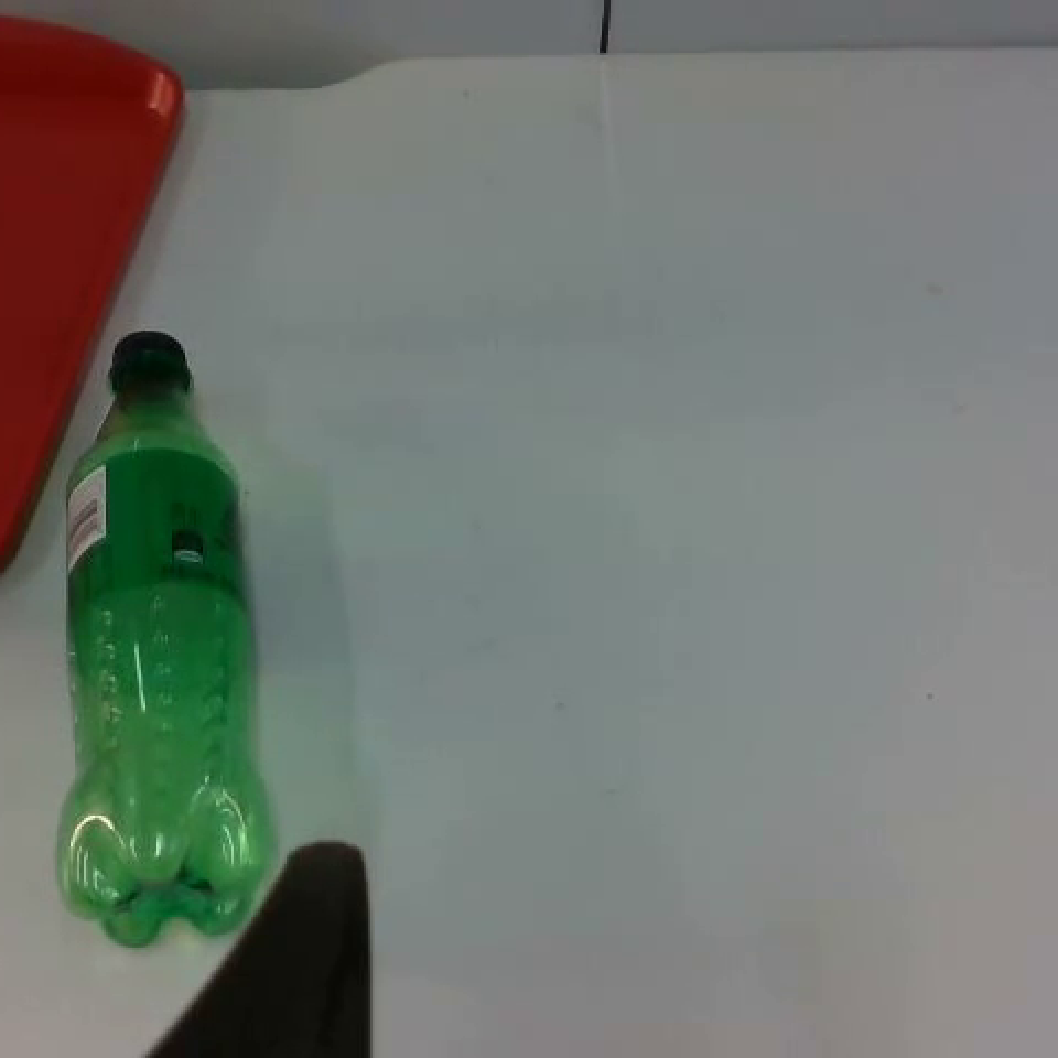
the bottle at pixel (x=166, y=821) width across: 5.7 cm
